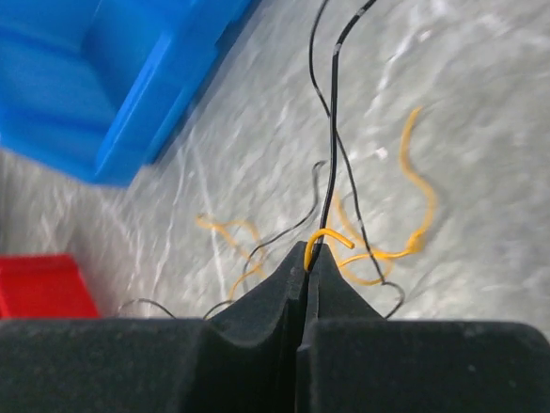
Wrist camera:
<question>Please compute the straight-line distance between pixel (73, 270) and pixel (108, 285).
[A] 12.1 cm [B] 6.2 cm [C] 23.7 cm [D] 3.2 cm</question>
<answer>B</answer>
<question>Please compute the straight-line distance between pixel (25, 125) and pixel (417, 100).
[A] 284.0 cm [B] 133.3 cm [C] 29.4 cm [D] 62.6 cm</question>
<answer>C</answer>
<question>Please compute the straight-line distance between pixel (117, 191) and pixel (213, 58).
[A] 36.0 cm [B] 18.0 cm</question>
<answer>B</answer>
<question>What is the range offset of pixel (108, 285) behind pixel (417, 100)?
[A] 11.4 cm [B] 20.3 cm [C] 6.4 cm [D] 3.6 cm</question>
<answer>B</answer>
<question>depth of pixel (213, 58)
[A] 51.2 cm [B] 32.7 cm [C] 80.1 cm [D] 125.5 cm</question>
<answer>B</answer>
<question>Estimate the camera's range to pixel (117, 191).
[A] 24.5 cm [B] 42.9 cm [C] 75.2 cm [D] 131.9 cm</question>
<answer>B</answer>
